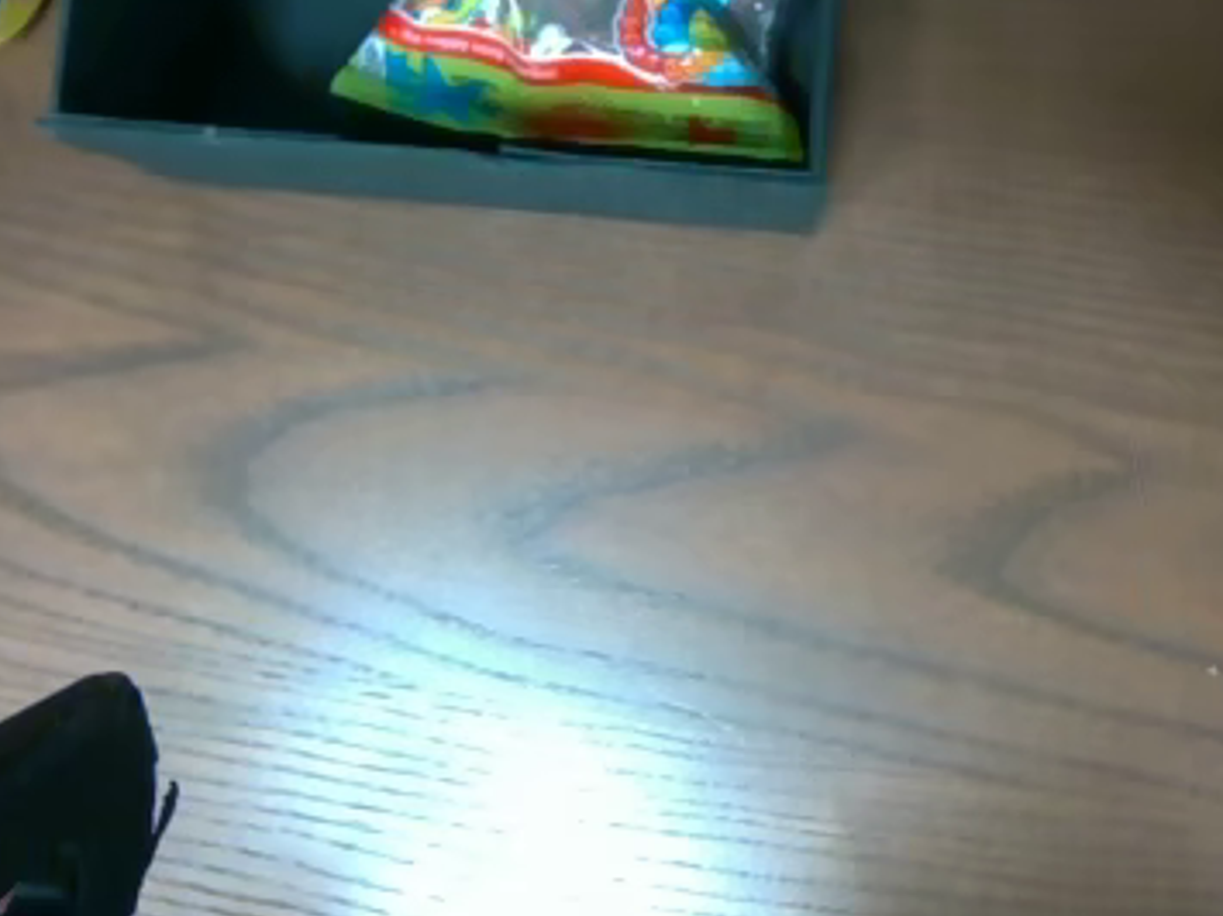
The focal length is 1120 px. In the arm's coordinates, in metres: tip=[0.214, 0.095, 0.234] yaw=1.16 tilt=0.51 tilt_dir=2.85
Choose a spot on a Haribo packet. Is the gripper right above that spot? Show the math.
Haribo packet: at (577, 29)
Where the gripper would land: (735, 531)
Gap right in the image ≈ -0.043 m
Gap up in the image ≈ 0.142 m
Image right, in the arm's axes = (cos(yaw), sin(yaw)) = (cos(1.16), sin(1.16)) = (0.399, 0.917)
Image up, in the arm's axes = (-sin(yaw), cos(yaw)) = (-0.917, 0.399)
Move = gap right × image right + gap up × image up = -0.043 × (0.399, 0.917) + 0.142 × (-0.917, 0.399) = (-0.147, 0.017) m
Goal = tip + move = (0.214, 0.095) + (-0.147, 0.017) = (0.067, 0.112) m
Length of the move = √((-0.147)² + 0.017²) = 0.148 m
Lined up (within 0.02 m)? 0.148 ≥ 0.02, so no
